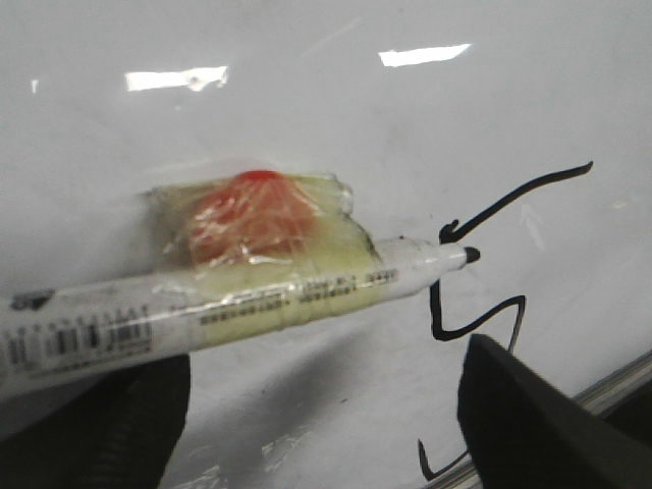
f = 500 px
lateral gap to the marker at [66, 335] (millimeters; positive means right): -42
